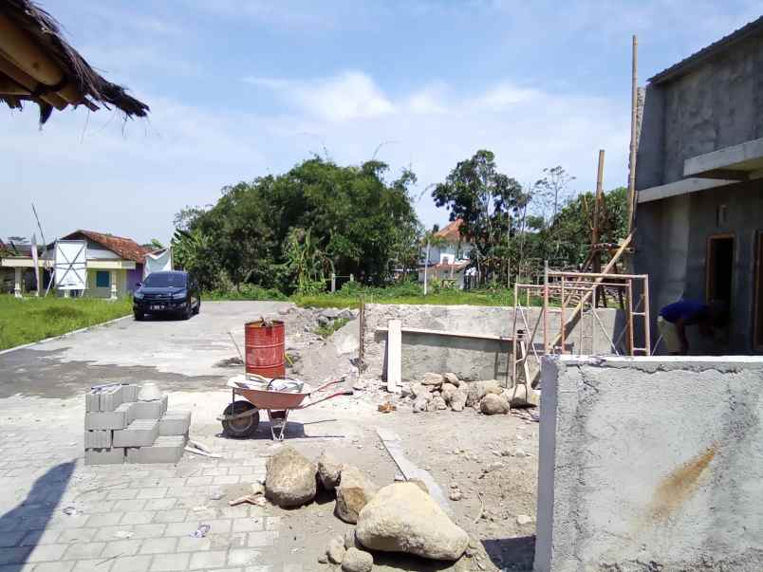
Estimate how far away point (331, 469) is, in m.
4.949
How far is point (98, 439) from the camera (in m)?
5.629
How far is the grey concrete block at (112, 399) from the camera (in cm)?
566.0
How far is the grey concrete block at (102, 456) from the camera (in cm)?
566.4
